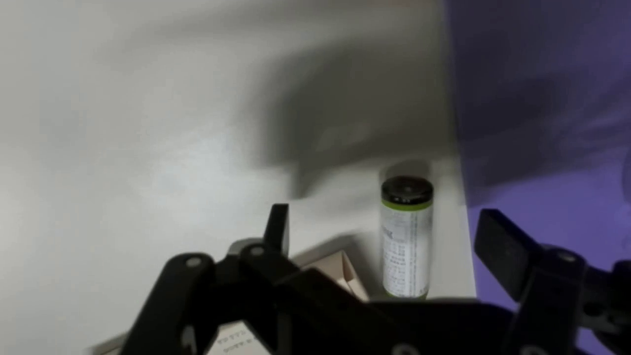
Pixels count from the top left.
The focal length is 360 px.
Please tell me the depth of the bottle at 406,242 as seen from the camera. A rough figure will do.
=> around 0.17 m
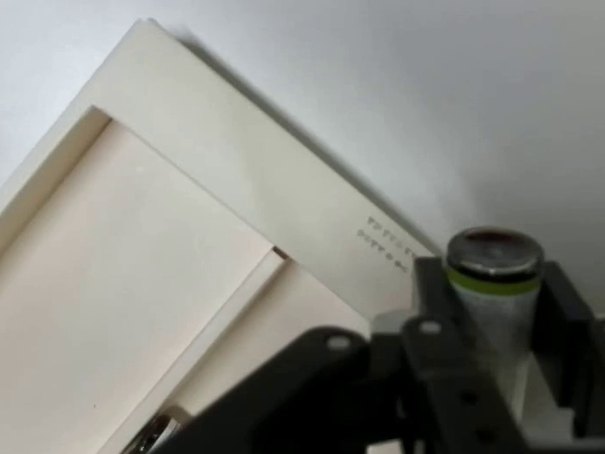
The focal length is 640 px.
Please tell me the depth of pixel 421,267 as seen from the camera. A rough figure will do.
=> around 0.16 m
